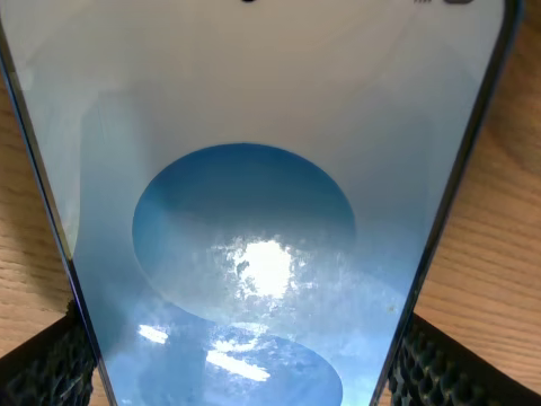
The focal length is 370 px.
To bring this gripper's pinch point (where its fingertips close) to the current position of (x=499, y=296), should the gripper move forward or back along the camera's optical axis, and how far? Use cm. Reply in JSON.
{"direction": "forward", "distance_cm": 2.0}

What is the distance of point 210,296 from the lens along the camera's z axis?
0.251ft

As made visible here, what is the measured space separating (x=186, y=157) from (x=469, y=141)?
0.06 meters

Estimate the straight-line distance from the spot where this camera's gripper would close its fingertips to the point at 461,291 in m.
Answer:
0.07

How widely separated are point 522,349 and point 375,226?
0.329 feet

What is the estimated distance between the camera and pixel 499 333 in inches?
4.95

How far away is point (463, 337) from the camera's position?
12.4cm

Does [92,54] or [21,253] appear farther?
[21,253]

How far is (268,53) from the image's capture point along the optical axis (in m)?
0.06

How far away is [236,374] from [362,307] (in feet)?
0.11

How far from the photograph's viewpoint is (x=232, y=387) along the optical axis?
0.293ft

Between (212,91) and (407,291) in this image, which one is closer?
(212,91)

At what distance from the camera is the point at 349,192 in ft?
0.23

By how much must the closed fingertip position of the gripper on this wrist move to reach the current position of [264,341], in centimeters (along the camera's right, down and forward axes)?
(0.6, -0.3, -1.2)

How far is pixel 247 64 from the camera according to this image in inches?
2.30

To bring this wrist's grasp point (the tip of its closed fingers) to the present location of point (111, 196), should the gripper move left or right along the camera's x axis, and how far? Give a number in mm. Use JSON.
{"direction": "left", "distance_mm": 22}

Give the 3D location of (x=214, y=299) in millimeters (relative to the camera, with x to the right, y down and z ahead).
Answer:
(-12, 20, 77)

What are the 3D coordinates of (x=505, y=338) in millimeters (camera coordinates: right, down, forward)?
(79, 46, 128)

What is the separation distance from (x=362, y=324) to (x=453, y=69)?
0.181ft

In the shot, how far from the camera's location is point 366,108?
0.07 metres

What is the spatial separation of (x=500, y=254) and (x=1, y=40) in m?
0.12

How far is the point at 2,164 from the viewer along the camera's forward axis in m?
0.07

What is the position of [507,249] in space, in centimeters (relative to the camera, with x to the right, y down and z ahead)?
(6.5, 1.3, 10.4)
